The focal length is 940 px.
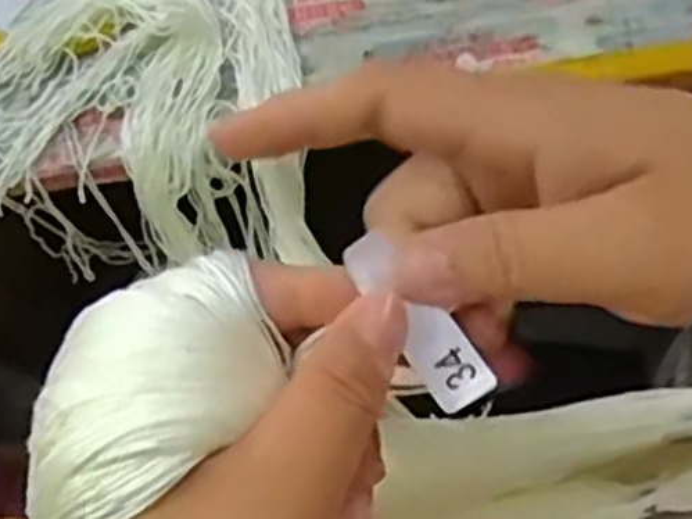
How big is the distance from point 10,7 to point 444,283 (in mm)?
317

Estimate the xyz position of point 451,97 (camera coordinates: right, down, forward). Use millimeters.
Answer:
(25, -39, 225)

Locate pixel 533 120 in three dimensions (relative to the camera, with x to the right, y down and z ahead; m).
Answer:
(0.044, -0.032, 0.219)

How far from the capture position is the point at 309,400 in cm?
20.8

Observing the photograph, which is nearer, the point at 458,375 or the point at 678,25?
the point at 458,375

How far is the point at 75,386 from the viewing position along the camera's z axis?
207 millimetres

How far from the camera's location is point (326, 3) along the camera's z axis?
45.2cm

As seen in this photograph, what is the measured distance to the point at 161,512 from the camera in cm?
20.0

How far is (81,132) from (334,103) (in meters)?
0.222

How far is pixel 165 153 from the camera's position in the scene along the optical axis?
41.7 cm

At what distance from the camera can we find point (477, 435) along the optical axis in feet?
1.574

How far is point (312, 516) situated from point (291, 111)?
9.8 cm

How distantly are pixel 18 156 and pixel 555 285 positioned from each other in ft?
0.916

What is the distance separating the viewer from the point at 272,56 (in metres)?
0.429

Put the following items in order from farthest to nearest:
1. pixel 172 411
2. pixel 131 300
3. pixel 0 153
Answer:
pixel 0 153, pixel 131 300, pixel 172 411

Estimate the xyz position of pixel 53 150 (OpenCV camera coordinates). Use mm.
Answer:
(-131, -49, 417)

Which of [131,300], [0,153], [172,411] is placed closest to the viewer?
[172,411]

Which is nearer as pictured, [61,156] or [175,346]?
[175,346]

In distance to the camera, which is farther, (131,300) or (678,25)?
(678,25)

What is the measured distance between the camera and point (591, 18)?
0.446m

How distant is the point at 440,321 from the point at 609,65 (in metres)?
0.247

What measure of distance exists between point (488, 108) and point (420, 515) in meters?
0.288

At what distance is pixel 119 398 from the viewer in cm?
20.1
